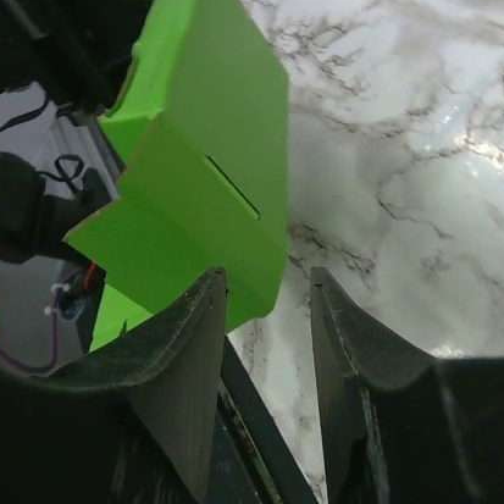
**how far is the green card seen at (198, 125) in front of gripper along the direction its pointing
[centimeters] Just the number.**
4.6

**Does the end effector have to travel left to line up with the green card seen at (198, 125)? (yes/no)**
yes

